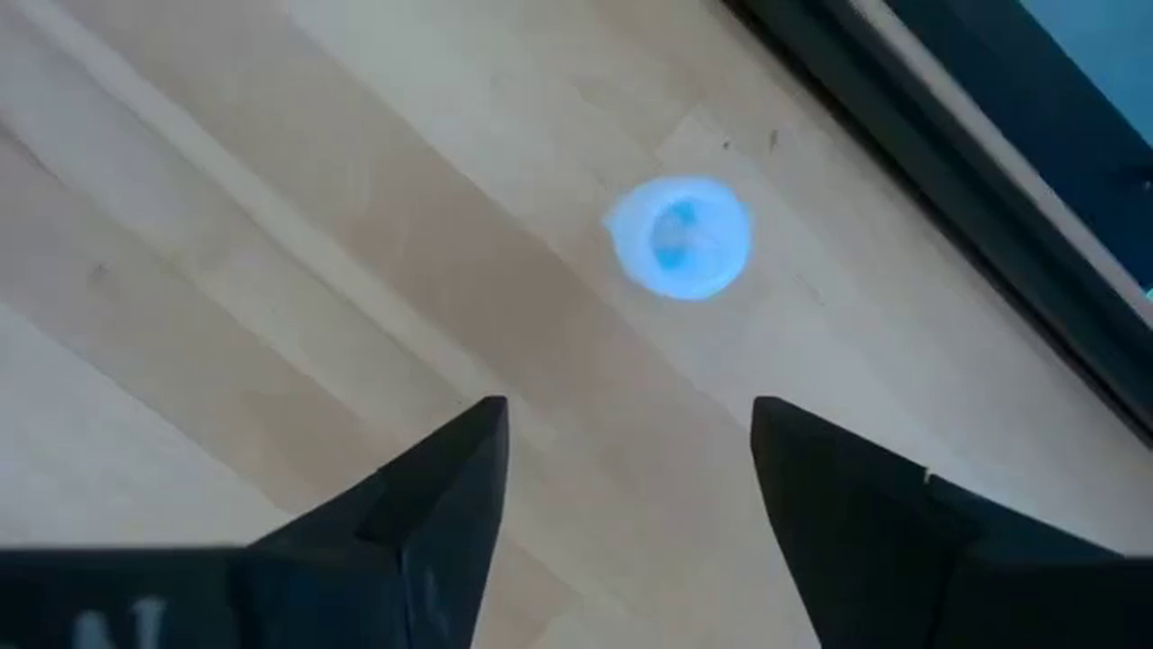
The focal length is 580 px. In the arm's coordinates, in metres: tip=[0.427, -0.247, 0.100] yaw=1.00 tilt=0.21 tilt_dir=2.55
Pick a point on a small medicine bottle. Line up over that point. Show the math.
Small medicine bottle: at (680, 237)
Spot straight below the gripper: (602, 329)
Error right in the picture ≈ 0.016 m
Error up in the picture ≈ 0.034 m
Picture right, in the arm's axes = (cos(yaw), sin(yaw)) = (cos(1.00), sin(1.00)) = (0.540, 0.841)
Picture up, in the arm's axes = (-sin(yaw), cos(yaw)) = (-0.841, 0.540)
Move = error right · picture right + error up · picture up = 0.016 · (0.540, 0.841) + 0.034 · (-0.841, 0.540) = (-0.020, 0.032) m
New position = tip + move = (0.427, -0.247) + (-0.020, 0.032) = (0.407, -0.215) m
Length of the move = √((-0.020)² + 0.032²) = 0.038 m
Lined up before moving (within 0.02 m)? 0.038 ≥ 0.02, so no
